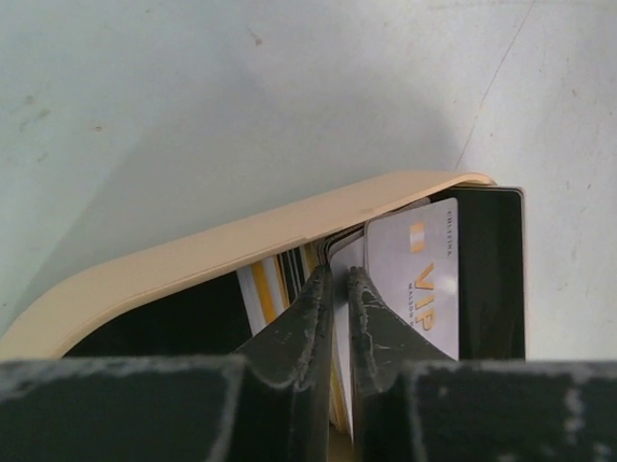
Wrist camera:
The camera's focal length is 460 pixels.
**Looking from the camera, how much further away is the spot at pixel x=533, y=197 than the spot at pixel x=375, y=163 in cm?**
About 8.7 centimeters.

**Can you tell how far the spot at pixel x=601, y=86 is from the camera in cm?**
About 32.4 centimeters.

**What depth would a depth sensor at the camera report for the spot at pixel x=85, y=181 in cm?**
About 13.3 centimeters.

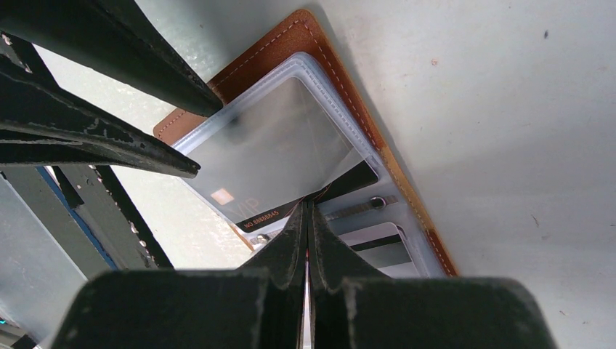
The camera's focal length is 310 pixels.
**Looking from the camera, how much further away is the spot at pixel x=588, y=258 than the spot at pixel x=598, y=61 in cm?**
About 2.8 centimeters.

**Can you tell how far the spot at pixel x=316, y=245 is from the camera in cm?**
About 9.3 centimeters.

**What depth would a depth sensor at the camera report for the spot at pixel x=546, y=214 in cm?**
About 11.3 centimeters.

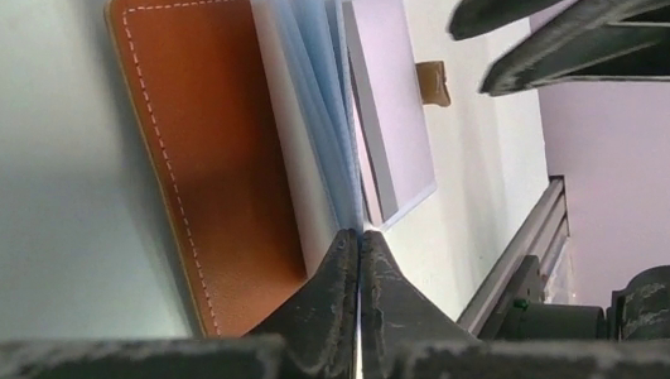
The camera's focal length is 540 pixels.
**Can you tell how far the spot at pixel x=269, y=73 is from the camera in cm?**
About 16.5 centimeters.

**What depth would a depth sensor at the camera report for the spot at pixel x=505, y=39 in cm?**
About 45.7 centimeters.

